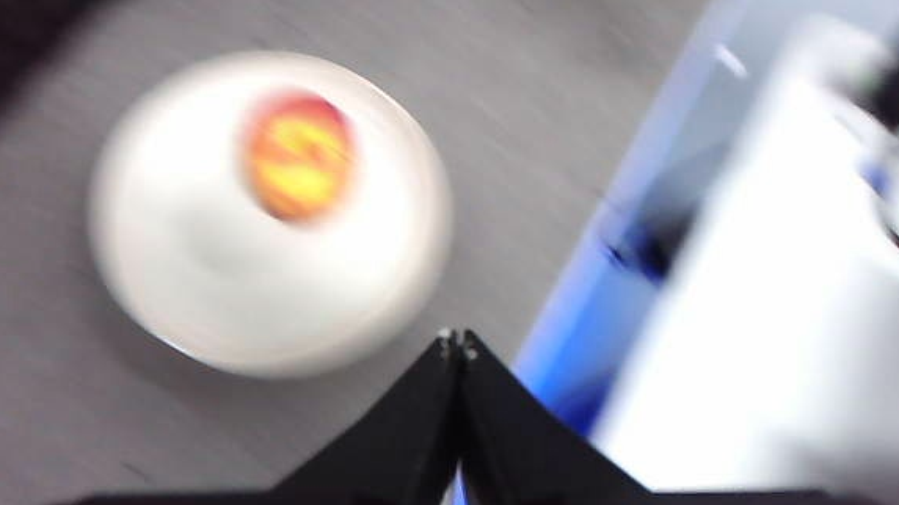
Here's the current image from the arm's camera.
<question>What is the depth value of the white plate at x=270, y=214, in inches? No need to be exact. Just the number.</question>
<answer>18</answer>
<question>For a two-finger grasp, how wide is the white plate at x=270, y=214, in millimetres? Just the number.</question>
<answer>229</answer>
